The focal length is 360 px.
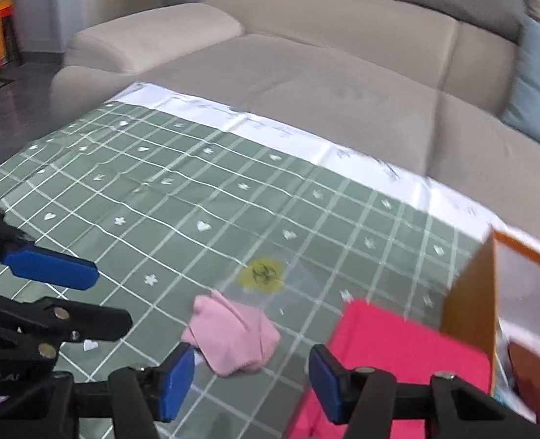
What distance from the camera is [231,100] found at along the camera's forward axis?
718mm

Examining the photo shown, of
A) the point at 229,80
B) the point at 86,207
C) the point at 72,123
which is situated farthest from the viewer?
the point at 229,80

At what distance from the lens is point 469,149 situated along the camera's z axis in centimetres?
70.7

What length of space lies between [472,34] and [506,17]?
0.156 m

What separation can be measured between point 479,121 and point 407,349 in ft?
2.854

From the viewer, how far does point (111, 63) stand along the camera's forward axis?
84.8 centimetres

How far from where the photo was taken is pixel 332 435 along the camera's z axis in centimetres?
16.3

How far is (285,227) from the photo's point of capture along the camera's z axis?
17.63 inches

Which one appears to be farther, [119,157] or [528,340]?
[119,157]

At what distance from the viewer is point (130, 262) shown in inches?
14.81

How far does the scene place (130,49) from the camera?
86.3 centimetres

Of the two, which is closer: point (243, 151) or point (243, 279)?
point (243, 279)

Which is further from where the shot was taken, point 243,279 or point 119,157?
point 119,157

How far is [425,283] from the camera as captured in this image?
16.08 inches

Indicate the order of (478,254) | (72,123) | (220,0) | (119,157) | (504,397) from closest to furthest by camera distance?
1. (504,397)
2. (478,254)
3. (119,157)
4. (72,123)
5. (220,0)

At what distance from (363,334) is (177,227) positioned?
0.276 m

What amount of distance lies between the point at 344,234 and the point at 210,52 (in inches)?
30.45

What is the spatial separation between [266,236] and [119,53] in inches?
29.06

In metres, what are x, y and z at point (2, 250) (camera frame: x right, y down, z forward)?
(-0.121, 0.010, 0.133)

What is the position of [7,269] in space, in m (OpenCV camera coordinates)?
(-0.308, 0.049, 0.345)

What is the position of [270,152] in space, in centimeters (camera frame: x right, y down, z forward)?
(0.0, -10.7, 57.5)

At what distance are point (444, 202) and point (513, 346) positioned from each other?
27.7cm

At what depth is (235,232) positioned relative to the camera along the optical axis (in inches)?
16.96
